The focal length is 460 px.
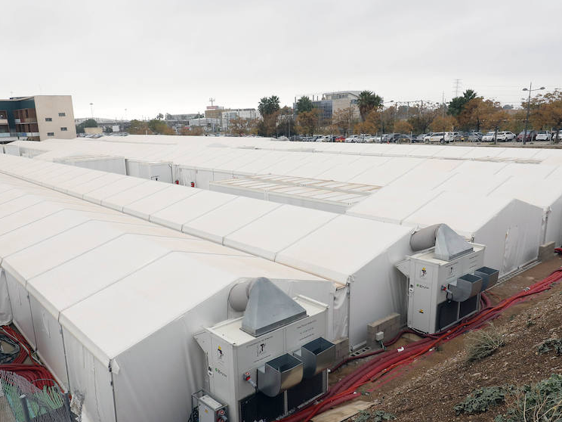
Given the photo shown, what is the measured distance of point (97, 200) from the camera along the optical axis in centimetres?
1988

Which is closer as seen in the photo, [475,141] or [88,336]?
[88,336]

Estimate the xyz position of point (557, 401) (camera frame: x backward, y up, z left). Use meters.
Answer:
(-5.10, -2.10, -3.02)

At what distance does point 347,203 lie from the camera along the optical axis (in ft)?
57.4

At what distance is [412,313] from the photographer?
11.8 metres

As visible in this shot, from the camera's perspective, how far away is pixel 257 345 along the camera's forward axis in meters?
7.73

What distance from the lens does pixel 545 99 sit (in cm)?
6076

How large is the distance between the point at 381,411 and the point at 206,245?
6.50 metres

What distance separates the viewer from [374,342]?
36.8ft

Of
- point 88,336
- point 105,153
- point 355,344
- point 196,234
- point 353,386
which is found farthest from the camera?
point 105,153

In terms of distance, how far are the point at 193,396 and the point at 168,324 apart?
1.51 metres

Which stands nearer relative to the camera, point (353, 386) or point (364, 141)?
point (353, 386)

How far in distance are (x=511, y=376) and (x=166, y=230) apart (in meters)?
10.0

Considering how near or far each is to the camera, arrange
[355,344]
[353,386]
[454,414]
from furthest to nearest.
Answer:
1. [355,344]
2. [353,386]
3. [454,414]

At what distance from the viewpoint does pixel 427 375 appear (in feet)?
29.2

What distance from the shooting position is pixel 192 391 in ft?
27.1

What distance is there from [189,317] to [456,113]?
240ft

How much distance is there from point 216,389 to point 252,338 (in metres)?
1.24

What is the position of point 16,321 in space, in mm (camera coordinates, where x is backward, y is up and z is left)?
(-11730, -2903, 6970)

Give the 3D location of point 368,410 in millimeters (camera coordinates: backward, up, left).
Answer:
(-7816, -3427, -1481)

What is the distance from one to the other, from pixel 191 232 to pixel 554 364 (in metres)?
10.5

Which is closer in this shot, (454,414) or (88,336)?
(454,414)

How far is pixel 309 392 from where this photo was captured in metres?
8.89
